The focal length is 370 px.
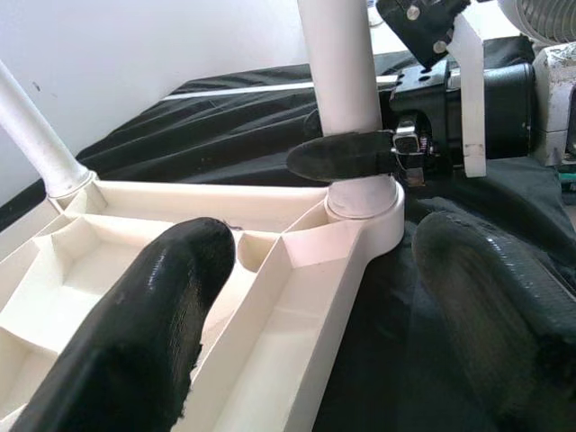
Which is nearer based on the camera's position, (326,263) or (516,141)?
(516,141)

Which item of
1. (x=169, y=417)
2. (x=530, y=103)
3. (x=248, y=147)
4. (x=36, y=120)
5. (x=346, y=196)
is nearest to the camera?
(x=169, y=417)

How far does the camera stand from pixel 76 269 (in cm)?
33.0

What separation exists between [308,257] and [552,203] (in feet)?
0.658

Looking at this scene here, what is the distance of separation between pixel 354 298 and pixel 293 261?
0.048m

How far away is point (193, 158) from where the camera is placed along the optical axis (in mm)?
530

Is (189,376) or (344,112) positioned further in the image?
(344,112)

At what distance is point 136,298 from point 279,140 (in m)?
0.465

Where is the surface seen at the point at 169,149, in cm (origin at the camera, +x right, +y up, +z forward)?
(-19.7, 10.5, 58.0)

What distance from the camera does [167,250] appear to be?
2.94 inches

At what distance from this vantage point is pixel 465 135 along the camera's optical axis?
187mm

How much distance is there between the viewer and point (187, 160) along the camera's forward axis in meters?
0.532

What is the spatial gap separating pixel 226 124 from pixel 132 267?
573 mm

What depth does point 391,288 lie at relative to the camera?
25.4 centimetres

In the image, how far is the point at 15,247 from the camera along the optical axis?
1.205 ft

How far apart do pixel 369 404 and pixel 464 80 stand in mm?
173

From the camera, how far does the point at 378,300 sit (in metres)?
0.249

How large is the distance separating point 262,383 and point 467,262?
152mm

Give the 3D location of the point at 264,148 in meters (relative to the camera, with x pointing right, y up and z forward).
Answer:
(-0.041, 0.094, 0.509)

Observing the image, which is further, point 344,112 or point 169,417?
point 344,112

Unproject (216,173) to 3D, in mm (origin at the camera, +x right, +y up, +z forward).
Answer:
(-102, 57, 485)

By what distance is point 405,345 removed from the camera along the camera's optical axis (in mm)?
217

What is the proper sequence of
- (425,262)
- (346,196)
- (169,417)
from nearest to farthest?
(169,417) → (425,262) → (346,196)
